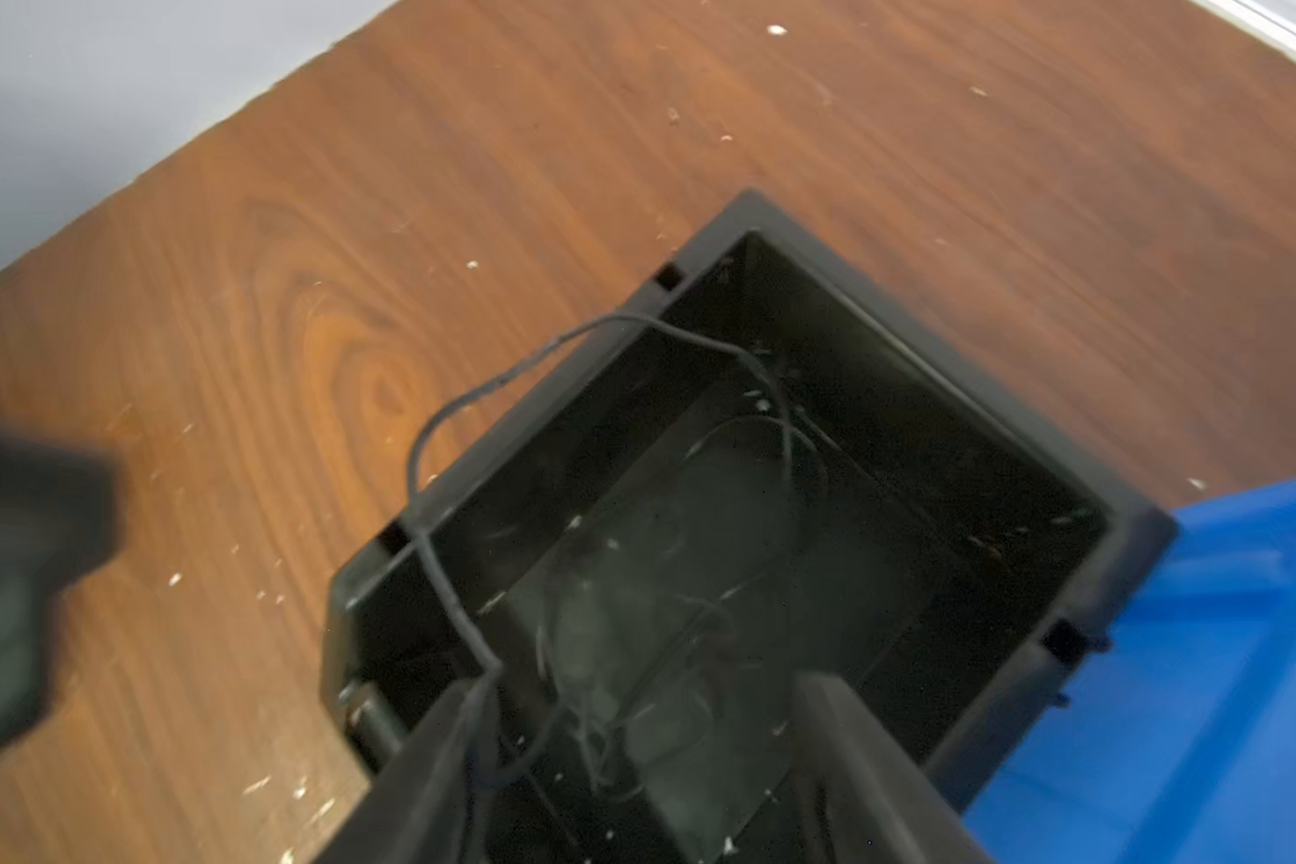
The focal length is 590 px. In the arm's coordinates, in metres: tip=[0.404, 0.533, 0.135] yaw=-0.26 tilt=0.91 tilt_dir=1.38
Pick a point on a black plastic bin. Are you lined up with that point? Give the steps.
Black plastic bin: pixel (955, 369)
Spot straight below the gripper: (648, 697)
Offset right in the image ≈ 0.077 m
Offset up in the image ≈ 0.068 m
Image right, in the arm's axes = (cos(yaw), sin(yaw)) = (cos(-0.26), sin(-0.26)) = (0.966, -0.257)
Image up, in the arm's axes = (-sin(yaw), cos(yaw)) = (0.257, 0.966)
Move = offset right × image right + offset up × image up = 0.077 × (0.966, -0.257) + 0.068 × (0.257, 0.966) = (0.092, 0.046) m
Goal = tip + move = (0.404, 0.533) + (0.092, 0.046) = (0.496, 0.579) m
Distance to move = √(0.092² + 0.046²) = 0.103 m
Lined up (within 0.02 m)? 0.103 ≥ 0.02, so no
